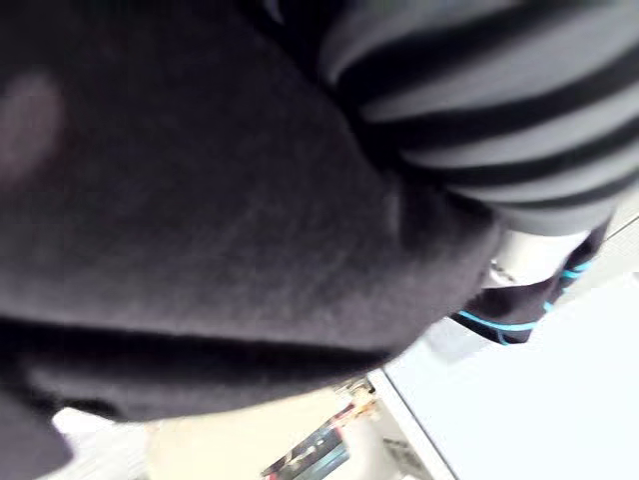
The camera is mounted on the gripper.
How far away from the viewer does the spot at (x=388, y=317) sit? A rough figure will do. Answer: Approx. 81 millimeters.
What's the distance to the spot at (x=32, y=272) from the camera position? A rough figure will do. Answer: Approx. 50 millimeters.
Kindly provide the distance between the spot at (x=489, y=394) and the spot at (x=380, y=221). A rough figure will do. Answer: Approx. 658 millimeters.
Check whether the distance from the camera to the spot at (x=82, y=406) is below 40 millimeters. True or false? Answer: False.
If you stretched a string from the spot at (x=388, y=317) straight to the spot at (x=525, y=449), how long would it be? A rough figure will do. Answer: Approx. 666 millimeters.
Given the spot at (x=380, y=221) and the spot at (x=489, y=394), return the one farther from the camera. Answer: The spot at (x=489, y=394).
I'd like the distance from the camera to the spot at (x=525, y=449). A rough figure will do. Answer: Approx. 541 millimeters.
